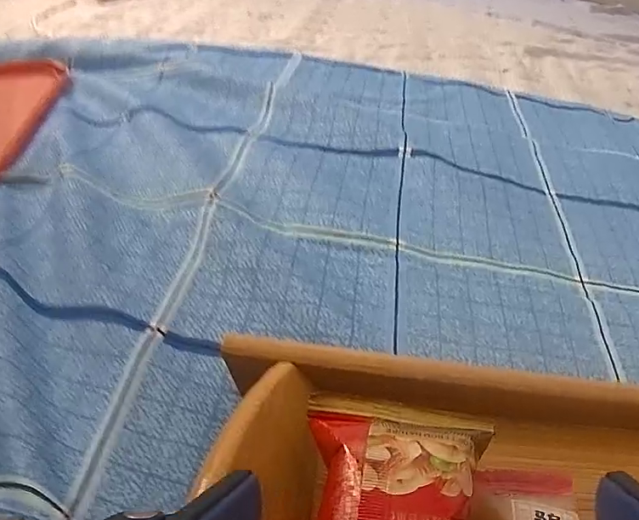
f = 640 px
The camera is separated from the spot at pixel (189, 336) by 27.7 cm.
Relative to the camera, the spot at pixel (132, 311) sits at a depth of 28.6 cm.
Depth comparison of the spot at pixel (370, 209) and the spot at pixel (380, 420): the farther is the spot at pixel (370, 209).
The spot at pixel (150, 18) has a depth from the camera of 75.1 cm.
